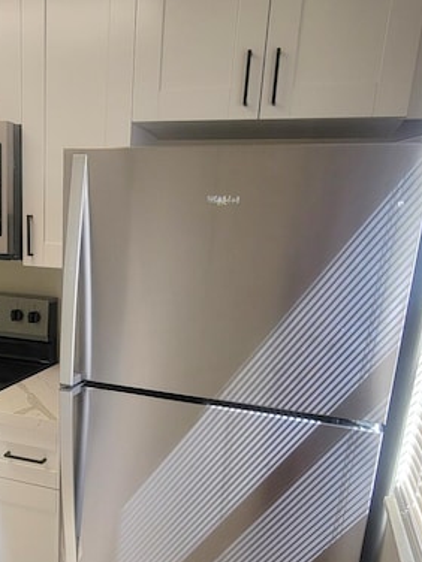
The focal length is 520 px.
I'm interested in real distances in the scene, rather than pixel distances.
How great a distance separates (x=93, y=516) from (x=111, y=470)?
0.15 m

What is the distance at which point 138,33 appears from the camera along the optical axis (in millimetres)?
1697

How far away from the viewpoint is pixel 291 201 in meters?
1.16

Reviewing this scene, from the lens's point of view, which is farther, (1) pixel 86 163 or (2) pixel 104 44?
(2) pixel 104 44

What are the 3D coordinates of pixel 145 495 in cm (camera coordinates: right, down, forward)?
(-17, 55, 124)

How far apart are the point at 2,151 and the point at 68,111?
248mm

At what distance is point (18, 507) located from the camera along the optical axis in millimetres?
1539

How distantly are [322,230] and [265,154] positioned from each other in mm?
197

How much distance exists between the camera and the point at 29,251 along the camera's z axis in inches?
70.4

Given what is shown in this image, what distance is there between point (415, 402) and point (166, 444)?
55cm

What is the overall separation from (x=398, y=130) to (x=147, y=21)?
816 mm

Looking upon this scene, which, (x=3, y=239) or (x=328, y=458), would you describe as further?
(x=3, y=239)

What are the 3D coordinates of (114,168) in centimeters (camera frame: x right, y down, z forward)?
(-23, -24, 123)

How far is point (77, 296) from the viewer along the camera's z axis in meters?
1.25

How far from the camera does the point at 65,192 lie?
1268 mm

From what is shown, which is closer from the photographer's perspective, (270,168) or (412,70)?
(270,168)

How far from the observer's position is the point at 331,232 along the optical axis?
1.15 meters

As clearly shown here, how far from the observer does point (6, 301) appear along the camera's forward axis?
6.71 feet

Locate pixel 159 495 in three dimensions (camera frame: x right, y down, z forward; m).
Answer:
(-0.13, 0.54, 1.24)

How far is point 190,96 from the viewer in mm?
1667

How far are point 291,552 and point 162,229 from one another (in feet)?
2.66
